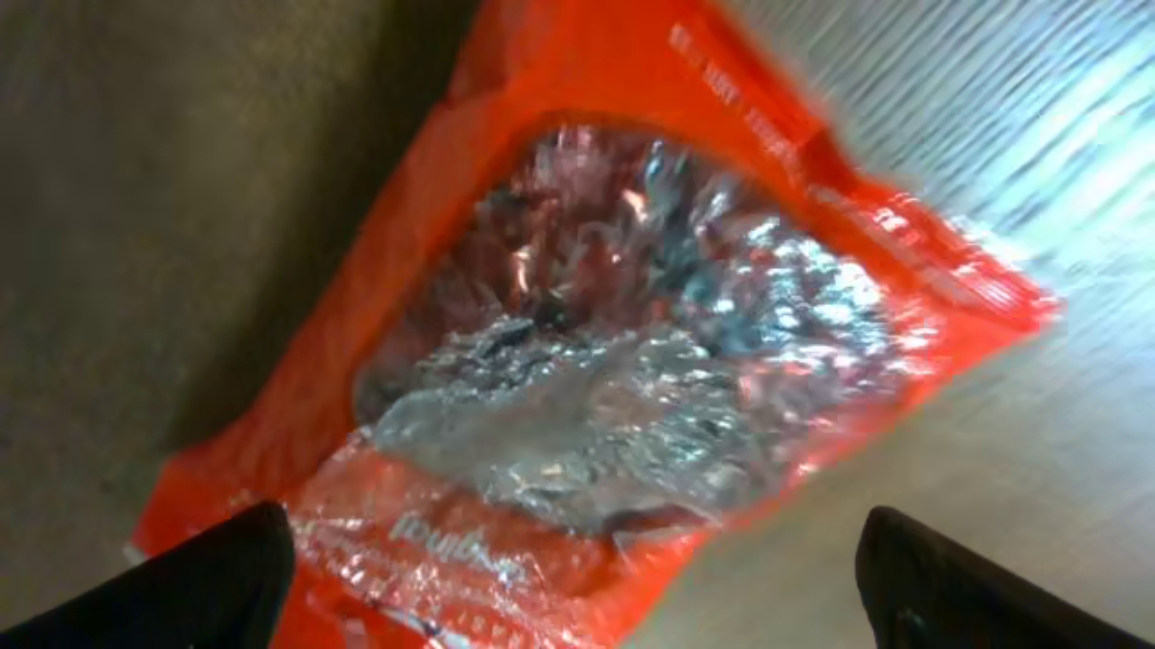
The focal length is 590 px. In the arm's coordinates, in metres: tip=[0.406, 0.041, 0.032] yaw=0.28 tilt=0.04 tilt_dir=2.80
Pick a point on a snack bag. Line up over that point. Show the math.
Snack bag: pixel (511, 493)
Where the gripper would land: (575, 465)
Offset right in the image ~ -0.012 m
Offset up in the image ~ -0.007 m
Image right, in the arm's axes = (cos(yaw), sin(yaw)) = (cos(0.28), sin(0.28)) = (0.961, 0.276)
Image up, in the arm's axes = (-sin(yaw), cos(yaw)) = (-0.276, 0.961)
Move = offset right * image right + offset up * image up = -0.012 * (0.961, 0.276) + (-0.007) * (-0.276, 0.961) = (-0.010, -0.010) m
Target = tip + move = (0.406, 0.041) + (-0.010, -0.010) = (0.396, 0.031) m
Distance to move = sqrt((-0.010)**2 + (-0.010)**2) = 0.014 m
Already lined up (within 0.02 m)? 0.014 < 0.02, so yes
